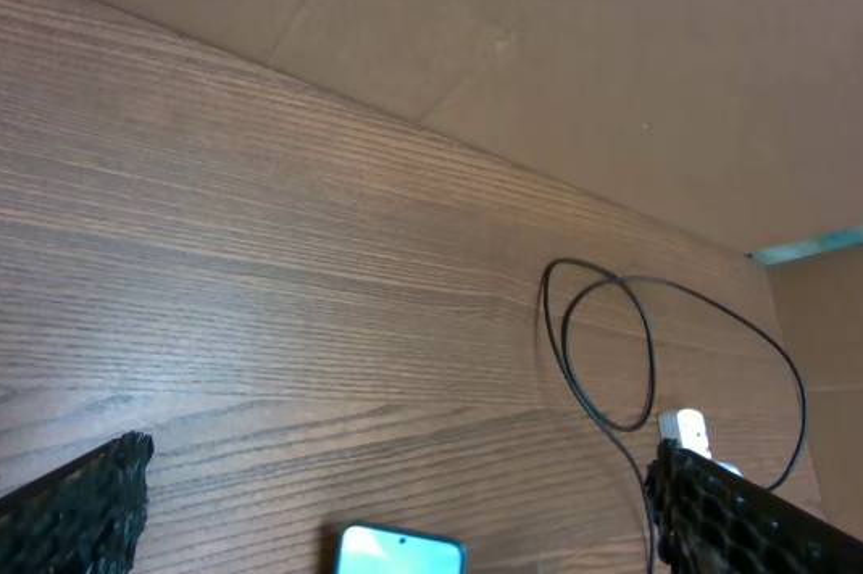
For alignment with the phone at <381, 549>, is a left correction of the hand required? Yes.
How far forward, along the gripper's axis, is the phone at <381, 549> from the tips of the jaws, in millimetres? No need to be exact. Just the number. 164
From the end effector's own viewpoint, up or down to point at the phone at <381, 549>? down
